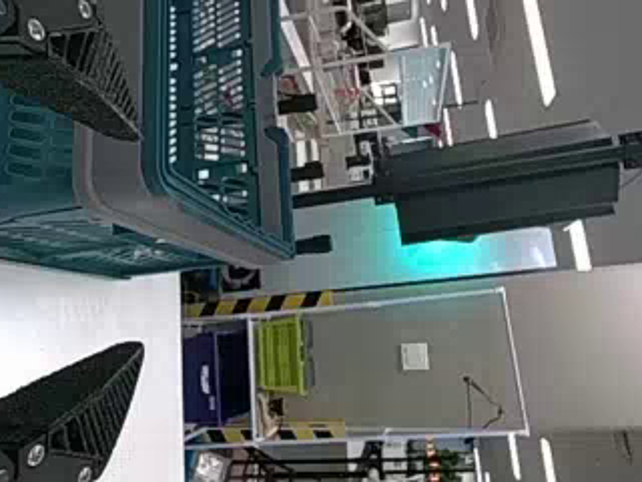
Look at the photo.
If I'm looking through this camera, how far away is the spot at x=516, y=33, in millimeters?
roughly 4938 mm
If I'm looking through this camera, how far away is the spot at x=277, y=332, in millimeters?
roughly 1954 mm
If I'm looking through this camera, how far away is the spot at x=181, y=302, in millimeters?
roughly 2423 mm
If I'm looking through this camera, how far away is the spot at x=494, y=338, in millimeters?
roughly 2047 mm
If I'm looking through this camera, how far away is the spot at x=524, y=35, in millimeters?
roughly 4719 mm
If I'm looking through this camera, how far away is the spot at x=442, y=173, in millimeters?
roughly 1454 mm
